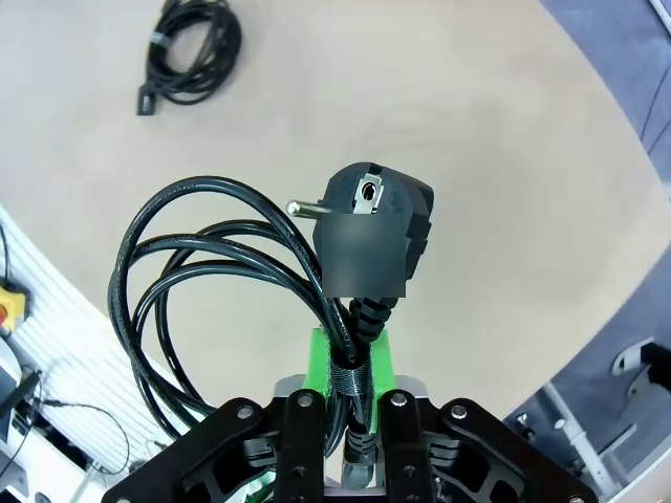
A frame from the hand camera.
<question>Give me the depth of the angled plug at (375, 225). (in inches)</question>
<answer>Approximately 4.0 in</answer>
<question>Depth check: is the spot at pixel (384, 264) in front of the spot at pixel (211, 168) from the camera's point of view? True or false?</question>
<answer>True</answer>
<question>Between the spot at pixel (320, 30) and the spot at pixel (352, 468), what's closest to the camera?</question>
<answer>The spot at pixel (352, 468)</answer>
